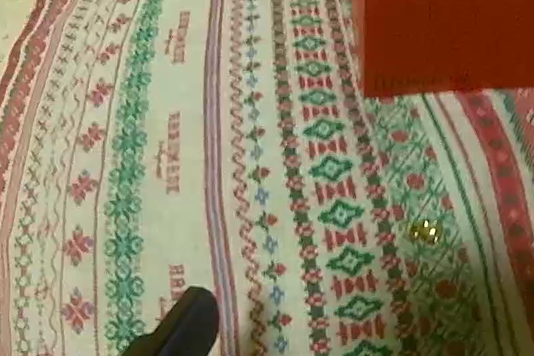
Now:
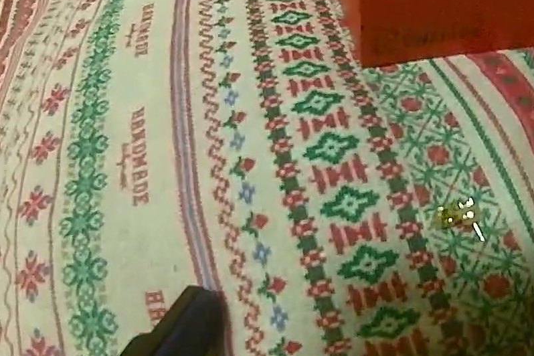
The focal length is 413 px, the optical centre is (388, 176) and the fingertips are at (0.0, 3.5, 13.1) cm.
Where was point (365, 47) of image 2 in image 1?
[368, 81]
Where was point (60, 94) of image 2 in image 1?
[104, 88]
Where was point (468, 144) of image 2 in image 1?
[441, 174]
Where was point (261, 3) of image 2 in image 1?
[285, 25]
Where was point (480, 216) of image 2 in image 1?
[441, 234]
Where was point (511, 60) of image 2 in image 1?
[492, 103]
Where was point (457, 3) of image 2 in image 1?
[450, 54]
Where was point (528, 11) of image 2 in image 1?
[516, 59]
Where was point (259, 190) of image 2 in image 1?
[271, 195]
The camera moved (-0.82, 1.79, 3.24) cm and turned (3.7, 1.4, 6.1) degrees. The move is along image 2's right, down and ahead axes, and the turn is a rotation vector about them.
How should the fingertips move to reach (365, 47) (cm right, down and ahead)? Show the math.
In image 1: (368, 81)
Lens distortion: small
Corrected for the turn = (368, 81) rotated by (-3.7, -1.4, -6.1) degrees = (350, 112)
Parallax in y = 112 - 47 = 65 px
Pixels from centre = 112 - 176 = -64 px
Depth = (focal length × move down - pixels from centre × move ahead) / parallax = (413 × 1.79 - (-64) × 3.24) / 65 = (739.27 - (-207.36)) / 65 = 946.63 / 65 = 14.6 cm
Right of the camera ≈ -0.9 cm
Down from the camera ≈ -4.7 cm
Offset = (right, down, depth) - fingertips = (-0.9, -4.7, 14.6) - (0.0, 3.5, 13.1) = (-0.9, -8.2, 1.5) cm
Between the fingers? no
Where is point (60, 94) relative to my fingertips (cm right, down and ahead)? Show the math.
In image 1: (104, 88)
Lens distortion: too large to triangulate
Depth by eye ≈ 14.1 cm
Right of the camera ≈ -14.9 cm
Down from the camera ≈ -3.8 cm
Offset = (right, down, depth) - fingertips = (-14.9, -3.8, 14.1) - (0.0, 3.5, 13.1) = (-14.9, -7.3, 1.0) cm
Between the fingers? no
